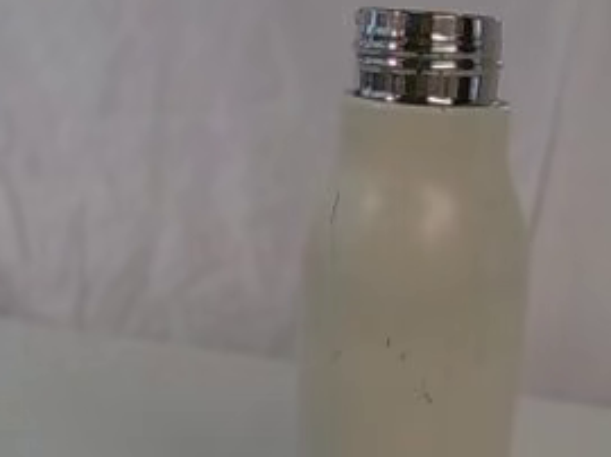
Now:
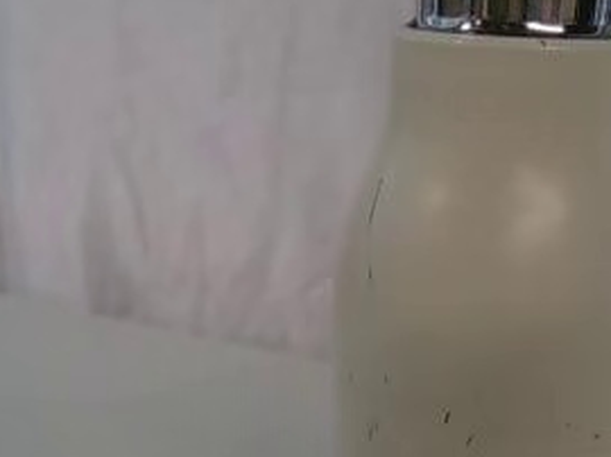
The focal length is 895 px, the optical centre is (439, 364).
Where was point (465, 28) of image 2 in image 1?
[389, 98]
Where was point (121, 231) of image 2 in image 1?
out of view
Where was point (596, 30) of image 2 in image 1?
[471, 101]
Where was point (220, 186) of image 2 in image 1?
[101, 193]
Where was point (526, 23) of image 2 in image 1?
[427, 97]
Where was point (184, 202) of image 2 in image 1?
[65, 208]
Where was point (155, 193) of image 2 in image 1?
[34, 200]
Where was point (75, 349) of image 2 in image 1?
out of view
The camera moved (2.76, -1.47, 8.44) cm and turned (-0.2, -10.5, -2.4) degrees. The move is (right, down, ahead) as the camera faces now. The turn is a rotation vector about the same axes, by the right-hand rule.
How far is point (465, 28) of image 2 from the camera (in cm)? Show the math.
Same point in image 1: (389, 98)
Lens distortion: small
With the camera's turn undone = (389, 98) rotated by (0.2, 10.5, 2.4) degrees = (565, 94)
Shift in x = 565 - 465 = 100 px
Pixels from centre = 565 - 439 = 126 px
Depth = (focal length × move right - pixels from centre × move ahead) / shift = (895 × 2.76 - 126 × 8.44) / 100 = (2470.2 - 1063.44) / 100 = 1406.76 / 100 = 14.1 cm
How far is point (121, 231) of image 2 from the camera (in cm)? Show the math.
Same point in image 1: out of view, so can't triangulate
Depth by eye ≈ 64.4 cm
